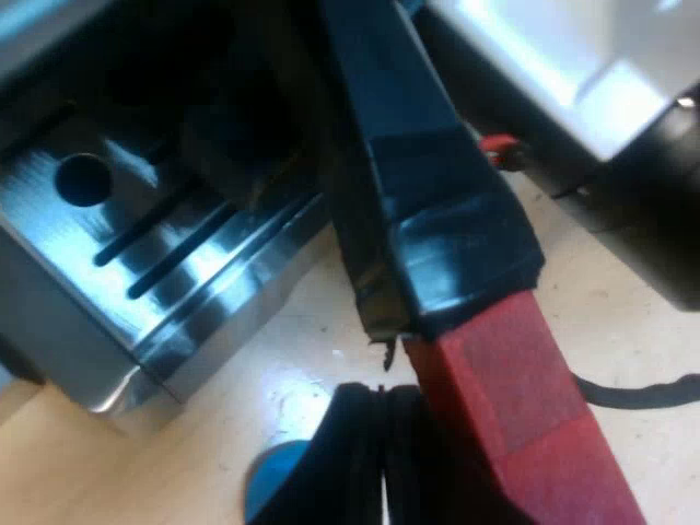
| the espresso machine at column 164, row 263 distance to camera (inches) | 9 |
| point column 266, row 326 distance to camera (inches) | 12 |
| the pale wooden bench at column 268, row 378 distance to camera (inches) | 11 |
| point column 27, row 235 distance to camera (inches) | 9 |
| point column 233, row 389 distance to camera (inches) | 11 |
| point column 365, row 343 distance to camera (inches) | 12 |
